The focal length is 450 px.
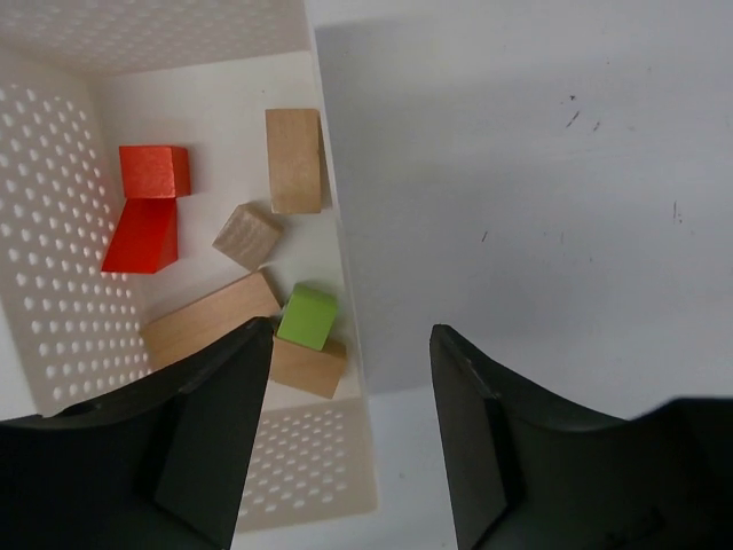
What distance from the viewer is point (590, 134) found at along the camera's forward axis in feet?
0.825

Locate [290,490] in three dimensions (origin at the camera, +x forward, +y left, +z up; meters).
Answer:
(0.214, 0.036, -0.101)

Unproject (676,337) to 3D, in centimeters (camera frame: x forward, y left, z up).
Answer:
(28.1, -19.6, -3.7)

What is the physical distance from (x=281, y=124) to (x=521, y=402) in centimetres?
18.2

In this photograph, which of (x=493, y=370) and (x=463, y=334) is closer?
(x=493, y=370)

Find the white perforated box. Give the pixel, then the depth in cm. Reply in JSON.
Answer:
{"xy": [69, 229], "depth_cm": 20.0}

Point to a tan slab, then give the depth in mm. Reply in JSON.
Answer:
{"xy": [294, 160], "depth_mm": 221}

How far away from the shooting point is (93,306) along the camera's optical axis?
0.210 meters

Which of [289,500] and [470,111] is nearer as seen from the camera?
[289,500]

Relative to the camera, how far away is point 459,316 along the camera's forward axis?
27.0 cm

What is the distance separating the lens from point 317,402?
0.276 m

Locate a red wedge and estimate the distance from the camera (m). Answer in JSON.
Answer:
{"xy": [142, 235], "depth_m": 0.226}

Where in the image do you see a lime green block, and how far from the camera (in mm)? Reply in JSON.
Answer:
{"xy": [308, 316], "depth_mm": 236}

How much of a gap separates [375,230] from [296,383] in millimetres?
95

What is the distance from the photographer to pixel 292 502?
8.24 inches

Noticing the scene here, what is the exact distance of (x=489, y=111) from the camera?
24.5 cm

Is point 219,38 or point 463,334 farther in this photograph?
point 463,334

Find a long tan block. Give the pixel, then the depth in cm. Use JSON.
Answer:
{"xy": [210, 321], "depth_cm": 25.0}

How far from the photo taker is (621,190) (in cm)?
25.9

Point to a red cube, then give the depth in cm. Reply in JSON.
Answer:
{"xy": [154, 170], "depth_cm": 21.9}

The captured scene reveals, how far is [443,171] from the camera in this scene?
251mm

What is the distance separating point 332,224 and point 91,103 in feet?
0.459

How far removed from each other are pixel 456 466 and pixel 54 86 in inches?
9.23
